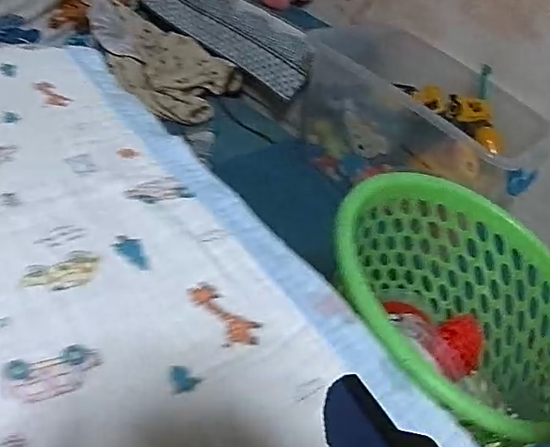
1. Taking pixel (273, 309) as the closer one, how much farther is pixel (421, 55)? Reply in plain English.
I'd say 73.9 centimetres.
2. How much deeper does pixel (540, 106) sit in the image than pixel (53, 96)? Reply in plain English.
Pixel (540, 106) is 47.7 centimetres farther back.
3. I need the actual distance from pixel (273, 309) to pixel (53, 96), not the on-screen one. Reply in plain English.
My estimate is 29.5 centimetres.
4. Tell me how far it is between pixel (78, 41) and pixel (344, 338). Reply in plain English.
My estimate is 96.6 centimetres.
